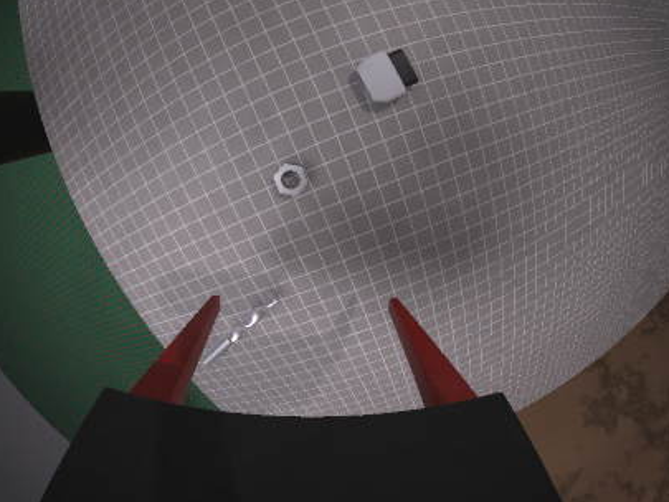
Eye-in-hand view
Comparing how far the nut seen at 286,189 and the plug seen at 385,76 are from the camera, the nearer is the plug.
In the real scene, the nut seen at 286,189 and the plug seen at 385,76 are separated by 79 millimetres, point to point.
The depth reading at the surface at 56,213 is 973 millimetres.
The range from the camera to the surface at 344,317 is 197 millimetres.
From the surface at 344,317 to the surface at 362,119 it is 128 millimetres.
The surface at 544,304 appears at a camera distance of 212 millimetres.
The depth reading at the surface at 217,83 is 130 millimetres.
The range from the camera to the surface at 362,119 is 145 millimetres.
